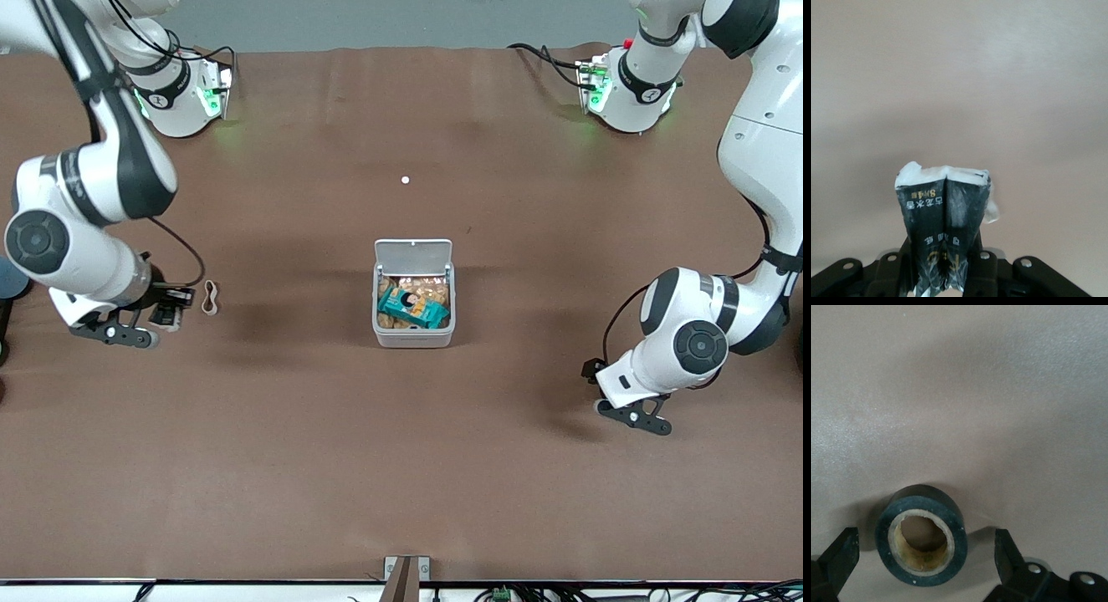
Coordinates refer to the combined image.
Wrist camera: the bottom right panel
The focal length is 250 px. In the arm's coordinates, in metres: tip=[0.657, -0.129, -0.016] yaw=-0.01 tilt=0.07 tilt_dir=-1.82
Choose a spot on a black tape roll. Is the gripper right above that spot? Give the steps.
Black tape roll: pixel (921, 543)
Spot straight below the gripper: (926, 545)
Error right in the picture ≈ -0.002 m
Error up in the picture ≈ 0.010 m
Picture right, in the arm's axes = (cos(yaw), sin(yaw)) = (cos(-0.01), sin(-0.01)) = (1.000, -0.010)
Picture up, in the arm's axes = (-sin(yaw), cos(yaw)) = (0.010, 1.000)
Move = error right × picture right + error up × picture up = -0.002 × (1.000, -0.010) + 0.010 × (0.010, 1.000) = (-0.002, 0.010) m
Target = tip + move = (0.657, -0.129) + (-0.002, 0.010) = (0.655, -0.119) m
Distance to move = √((-0.002)² + 0.010²) = 0.010 m
Lined up (within 0.02 m)? 0.010 < 0.02, so yes
